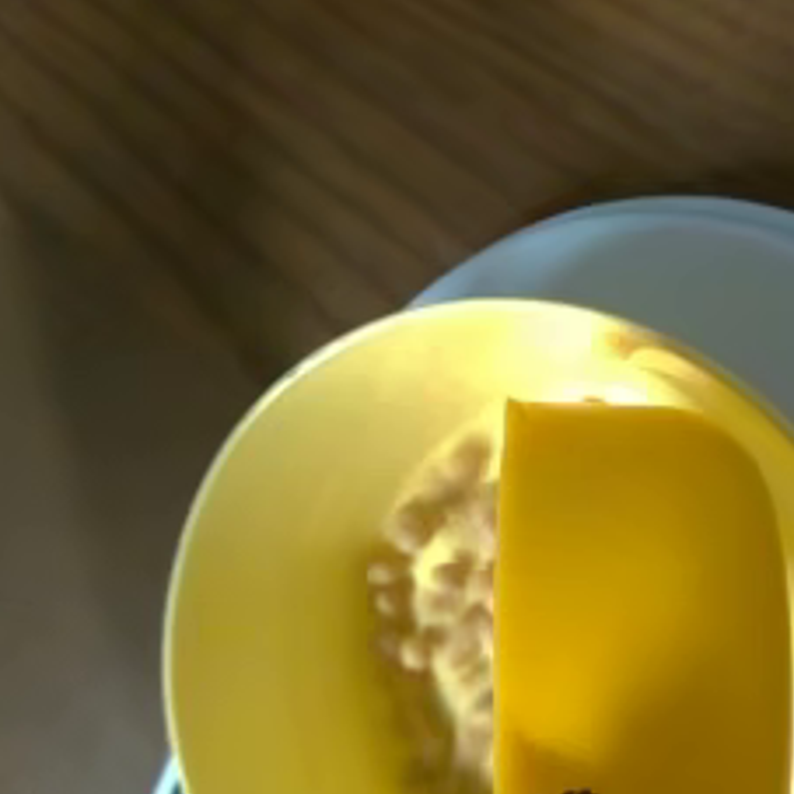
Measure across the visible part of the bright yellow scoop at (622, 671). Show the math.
Actual span ≈ 3.2 cm
Opposite edges: (499, 669), (793, 674)
Apparent span = √((793 − 499)² + (674 − 669)²) = 294 px
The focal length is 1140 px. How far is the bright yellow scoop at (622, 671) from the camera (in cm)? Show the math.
Distance = focal length × actual span ÷ apparent span = 1140 × 3.2 ÷ 294 = 12.4 cm
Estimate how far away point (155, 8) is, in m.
0.28
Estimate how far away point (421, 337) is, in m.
0.16
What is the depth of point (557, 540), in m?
0.12
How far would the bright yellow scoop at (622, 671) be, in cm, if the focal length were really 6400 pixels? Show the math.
Distance = focal length × actual span ÷ apparent span = 6400 × 3.2 ÷ 294 = 69.7 cm
